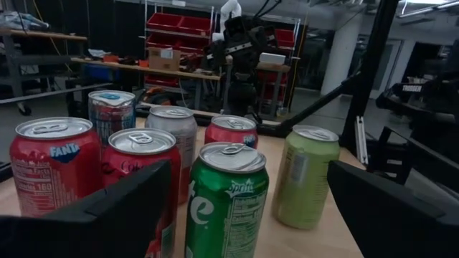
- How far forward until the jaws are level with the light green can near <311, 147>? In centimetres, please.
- approximately 15.5 cm
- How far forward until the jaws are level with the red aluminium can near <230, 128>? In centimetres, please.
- approximately 15.4 cm
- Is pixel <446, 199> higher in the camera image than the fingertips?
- no
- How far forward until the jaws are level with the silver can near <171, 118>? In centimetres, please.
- approximately 16.7 cm
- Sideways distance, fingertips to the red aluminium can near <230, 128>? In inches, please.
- left 0.5 in
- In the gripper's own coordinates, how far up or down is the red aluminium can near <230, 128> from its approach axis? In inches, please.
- down 1.3 in
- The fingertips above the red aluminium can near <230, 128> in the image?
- no
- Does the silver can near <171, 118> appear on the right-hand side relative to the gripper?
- no
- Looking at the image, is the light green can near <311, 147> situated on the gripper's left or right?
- right
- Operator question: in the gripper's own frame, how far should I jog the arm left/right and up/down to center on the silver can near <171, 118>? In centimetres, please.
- left 8.2 cm, down 2.4 cm
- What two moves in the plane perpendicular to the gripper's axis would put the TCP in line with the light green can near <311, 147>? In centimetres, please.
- right 8.4 cm, down 5.6 cm
